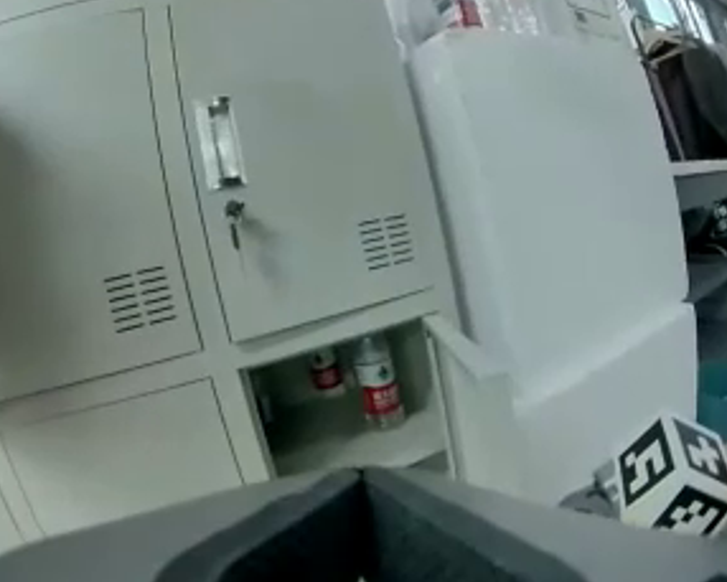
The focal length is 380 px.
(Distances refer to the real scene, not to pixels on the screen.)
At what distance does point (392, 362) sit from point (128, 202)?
1.503ft

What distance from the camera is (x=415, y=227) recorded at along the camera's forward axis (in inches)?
18.39

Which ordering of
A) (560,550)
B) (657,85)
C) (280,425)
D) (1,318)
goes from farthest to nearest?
(657,85) → (280,425) → (1,318) → (560,550)

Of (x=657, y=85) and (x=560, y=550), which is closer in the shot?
(x=560, y=550)

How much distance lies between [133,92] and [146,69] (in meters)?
0.031

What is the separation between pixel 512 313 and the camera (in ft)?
1.482

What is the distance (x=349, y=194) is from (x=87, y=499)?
46.9 cm

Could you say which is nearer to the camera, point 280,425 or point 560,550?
point 560,550

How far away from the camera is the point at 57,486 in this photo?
13.23 inches

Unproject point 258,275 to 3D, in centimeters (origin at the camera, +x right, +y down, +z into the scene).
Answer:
(-11.4, -1.6, 40.3)

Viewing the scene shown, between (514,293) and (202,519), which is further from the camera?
(514,293)

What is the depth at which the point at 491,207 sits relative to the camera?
436mm

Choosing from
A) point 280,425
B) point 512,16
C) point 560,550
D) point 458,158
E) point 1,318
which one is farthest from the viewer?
point 280,425

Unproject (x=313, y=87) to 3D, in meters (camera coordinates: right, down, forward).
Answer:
(-0.058, -0.242, 0.420)

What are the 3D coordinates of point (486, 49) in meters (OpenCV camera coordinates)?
(0.158, -0.307, 0.427)

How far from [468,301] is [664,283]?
380 millimetres

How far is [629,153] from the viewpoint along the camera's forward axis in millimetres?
513

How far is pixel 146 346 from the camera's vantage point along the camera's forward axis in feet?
1.204

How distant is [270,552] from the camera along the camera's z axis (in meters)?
0.070

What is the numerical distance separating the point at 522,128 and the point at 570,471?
48.5cm

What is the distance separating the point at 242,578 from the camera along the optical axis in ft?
0.203

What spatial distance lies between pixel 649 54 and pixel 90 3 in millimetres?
2045

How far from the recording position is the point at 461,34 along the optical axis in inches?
16.71
